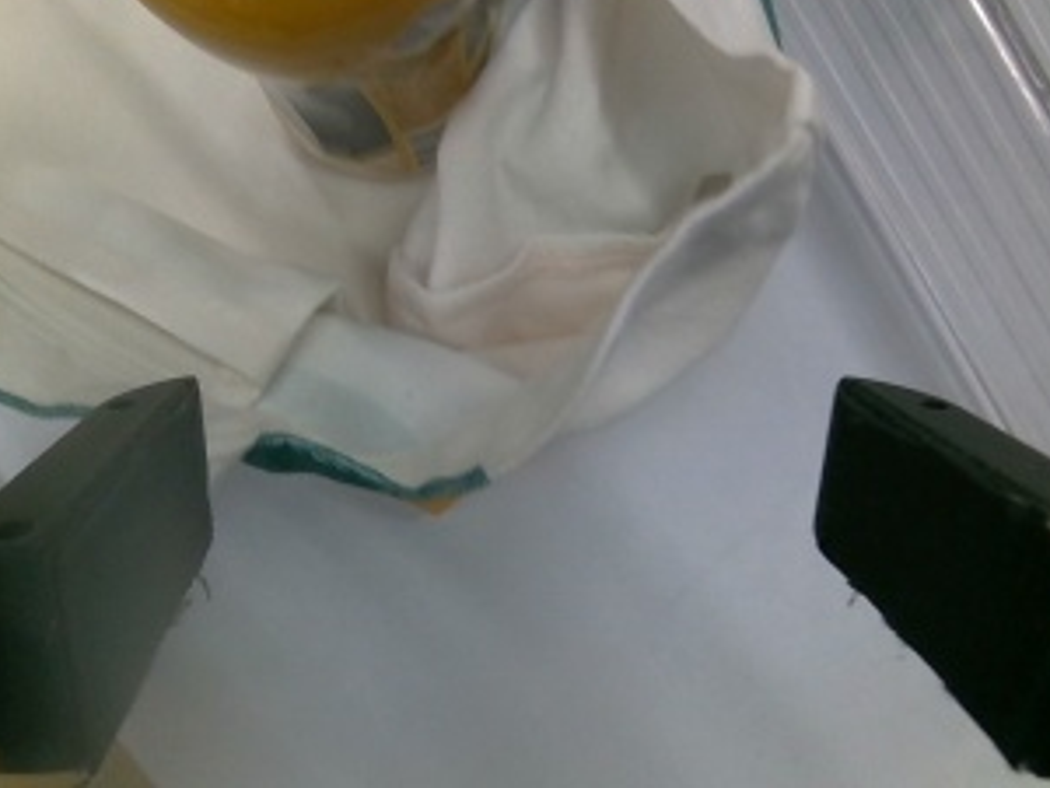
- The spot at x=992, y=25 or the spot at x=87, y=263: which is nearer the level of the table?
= spot at x=992, y=25
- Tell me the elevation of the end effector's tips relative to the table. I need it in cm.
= 11.1
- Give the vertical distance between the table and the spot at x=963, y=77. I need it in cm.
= 0.0
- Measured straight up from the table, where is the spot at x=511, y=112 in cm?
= 5.0
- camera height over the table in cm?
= 22.2
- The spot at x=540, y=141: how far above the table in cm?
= 5.1
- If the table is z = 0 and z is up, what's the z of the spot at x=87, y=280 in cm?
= 5.7
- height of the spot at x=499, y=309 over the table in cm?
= 3.8
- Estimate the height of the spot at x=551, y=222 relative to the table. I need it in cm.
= 4.0
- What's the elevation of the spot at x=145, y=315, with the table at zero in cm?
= 6.1
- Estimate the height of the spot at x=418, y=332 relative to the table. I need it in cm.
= 4.2
